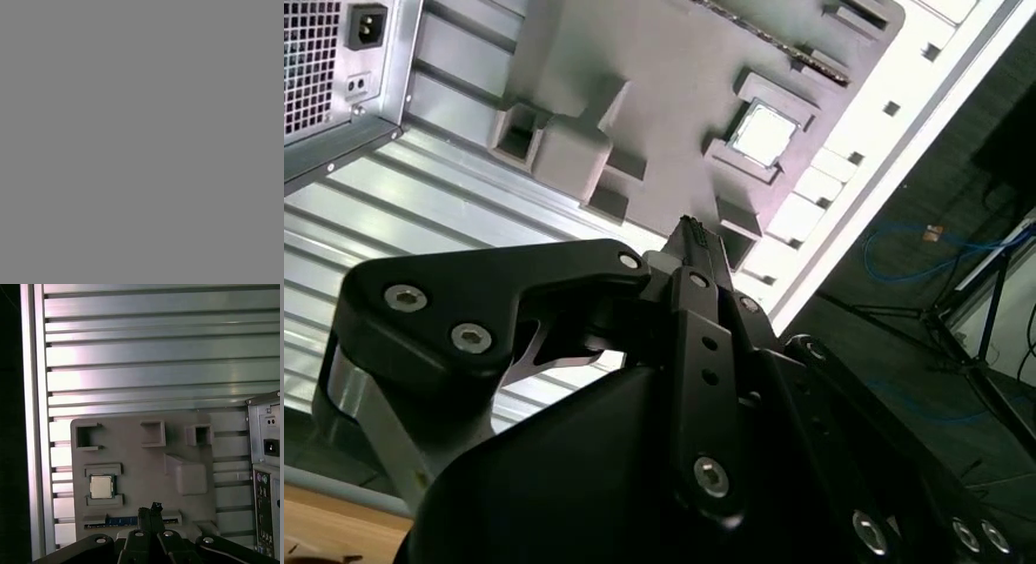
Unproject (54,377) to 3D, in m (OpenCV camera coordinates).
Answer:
(-0.136, -0.075, 0.366)

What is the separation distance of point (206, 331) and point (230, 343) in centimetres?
4.4

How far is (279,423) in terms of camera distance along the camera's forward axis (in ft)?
1.033

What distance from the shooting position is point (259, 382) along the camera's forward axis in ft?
1.248

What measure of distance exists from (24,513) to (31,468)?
1.014m

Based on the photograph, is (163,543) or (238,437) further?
(238,437)

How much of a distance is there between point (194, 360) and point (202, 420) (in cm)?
9.8

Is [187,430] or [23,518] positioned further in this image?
[23,518]

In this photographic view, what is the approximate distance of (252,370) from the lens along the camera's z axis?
37.9 cm

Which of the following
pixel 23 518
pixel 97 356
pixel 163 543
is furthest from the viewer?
pixel 23 518

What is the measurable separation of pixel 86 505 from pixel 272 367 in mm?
368

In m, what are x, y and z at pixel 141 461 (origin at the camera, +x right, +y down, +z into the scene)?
(0.002, 0.057, 0.358)

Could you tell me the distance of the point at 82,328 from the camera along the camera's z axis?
37.2cm

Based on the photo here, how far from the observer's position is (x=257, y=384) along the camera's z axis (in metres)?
0.380

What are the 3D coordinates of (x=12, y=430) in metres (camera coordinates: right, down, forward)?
(-0.674, 0.035, 1.201)

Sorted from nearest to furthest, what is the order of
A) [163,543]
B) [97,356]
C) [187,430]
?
[163,543], [187,430], [97,356]

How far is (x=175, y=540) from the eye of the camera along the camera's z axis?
10.6 cm

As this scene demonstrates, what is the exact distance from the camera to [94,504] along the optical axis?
34.4 cm

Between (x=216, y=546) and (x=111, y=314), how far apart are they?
14.46 inches

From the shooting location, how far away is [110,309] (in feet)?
1.230

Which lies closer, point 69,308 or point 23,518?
point 69,308

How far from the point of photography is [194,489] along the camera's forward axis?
220 mm

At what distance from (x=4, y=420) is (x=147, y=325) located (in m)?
1.113
